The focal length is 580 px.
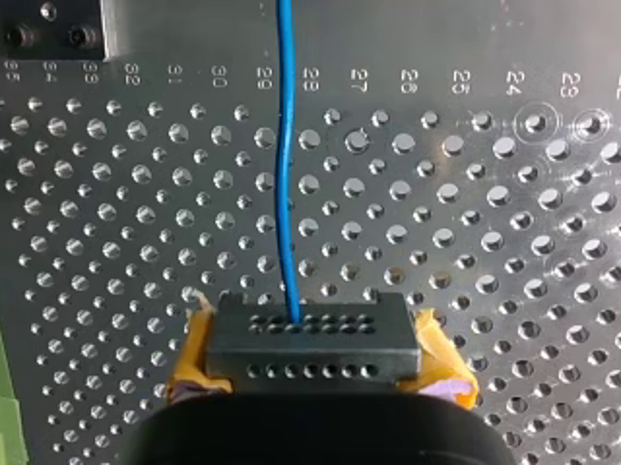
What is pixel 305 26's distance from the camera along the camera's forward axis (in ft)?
0.779

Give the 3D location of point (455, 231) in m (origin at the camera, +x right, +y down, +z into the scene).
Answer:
(0.062, 0.000, 0.253)

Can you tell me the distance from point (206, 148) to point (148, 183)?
1.37 inches

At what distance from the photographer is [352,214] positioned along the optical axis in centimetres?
26.0

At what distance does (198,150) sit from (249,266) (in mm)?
59

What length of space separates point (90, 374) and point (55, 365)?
2.1 cm

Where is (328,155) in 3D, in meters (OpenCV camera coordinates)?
(0.008, -0.033, 0.253)

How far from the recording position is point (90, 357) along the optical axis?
0.316m

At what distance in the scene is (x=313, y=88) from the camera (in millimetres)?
245

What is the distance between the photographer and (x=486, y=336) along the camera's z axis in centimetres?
26.6

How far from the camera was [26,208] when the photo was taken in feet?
0.960

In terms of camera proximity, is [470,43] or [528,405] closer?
[470,43]

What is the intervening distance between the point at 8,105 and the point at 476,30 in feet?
0.693

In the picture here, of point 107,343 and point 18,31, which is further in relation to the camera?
point 107,343

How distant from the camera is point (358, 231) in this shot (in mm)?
262

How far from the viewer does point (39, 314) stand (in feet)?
1.029

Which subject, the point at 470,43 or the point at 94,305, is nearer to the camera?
the point at 470,43

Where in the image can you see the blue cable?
(284, 163)
